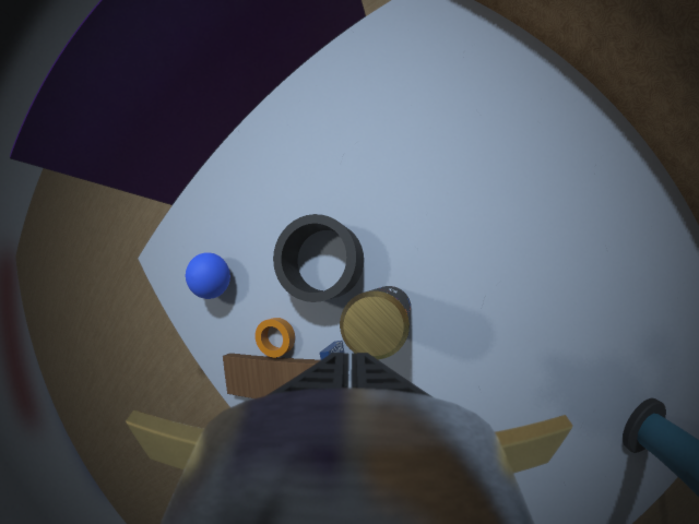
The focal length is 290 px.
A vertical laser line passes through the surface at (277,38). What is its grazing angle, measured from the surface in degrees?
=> 0
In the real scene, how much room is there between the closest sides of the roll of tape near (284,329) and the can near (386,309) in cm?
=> 10.0
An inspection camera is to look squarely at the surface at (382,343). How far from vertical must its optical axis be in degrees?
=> 0
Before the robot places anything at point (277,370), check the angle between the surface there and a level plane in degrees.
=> 0
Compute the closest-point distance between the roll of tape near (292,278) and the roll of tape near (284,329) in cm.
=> 4.7
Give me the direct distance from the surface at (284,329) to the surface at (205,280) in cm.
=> 11.8
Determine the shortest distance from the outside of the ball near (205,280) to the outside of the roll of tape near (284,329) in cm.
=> 6.7
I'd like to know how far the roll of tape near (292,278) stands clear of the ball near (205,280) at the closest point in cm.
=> 8.2
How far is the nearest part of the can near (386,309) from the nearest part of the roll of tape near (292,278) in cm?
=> 2.3
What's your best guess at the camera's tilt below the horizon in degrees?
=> 77
